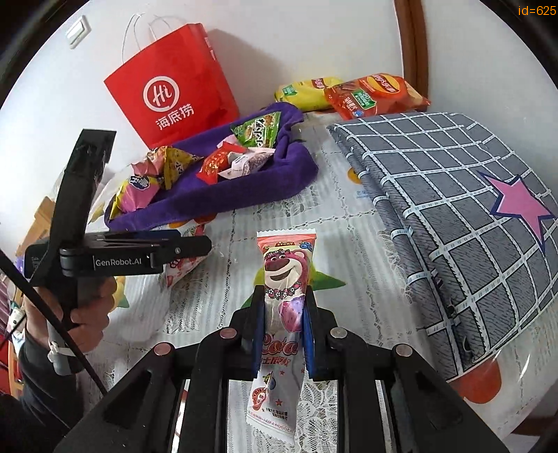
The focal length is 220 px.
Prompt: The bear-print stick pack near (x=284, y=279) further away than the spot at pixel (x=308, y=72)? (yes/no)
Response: no

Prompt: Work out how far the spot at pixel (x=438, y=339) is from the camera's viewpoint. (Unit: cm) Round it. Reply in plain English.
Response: The depth is 11cm.

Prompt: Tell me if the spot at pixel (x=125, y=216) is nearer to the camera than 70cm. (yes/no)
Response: yes

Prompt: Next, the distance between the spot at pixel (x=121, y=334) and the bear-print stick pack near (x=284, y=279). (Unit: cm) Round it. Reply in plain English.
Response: Around 22cm, point to point.

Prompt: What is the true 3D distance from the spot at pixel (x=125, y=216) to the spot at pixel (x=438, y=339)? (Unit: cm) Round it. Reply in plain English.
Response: 39cm

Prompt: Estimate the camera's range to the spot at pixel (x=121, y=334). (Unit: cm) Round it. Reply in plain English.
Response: It's about 18cm away.

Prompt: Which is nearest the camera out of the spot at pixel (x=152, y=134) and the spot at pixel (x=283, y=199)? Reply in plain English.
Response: It's the spot at pixel (x=283, y=199).

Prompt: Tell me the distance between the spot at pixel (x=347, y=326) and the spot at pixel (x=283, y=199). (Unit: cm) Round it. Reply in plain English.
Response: Just about 15cm.

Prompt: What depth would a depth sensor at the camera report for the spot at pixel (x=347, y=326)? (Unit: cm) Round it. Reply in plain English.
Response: The depth is 14cm.

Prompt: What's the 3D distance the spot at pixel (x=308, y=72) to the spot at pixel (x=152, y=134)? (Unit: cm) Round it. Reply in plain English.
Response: Estimated: 40cm.

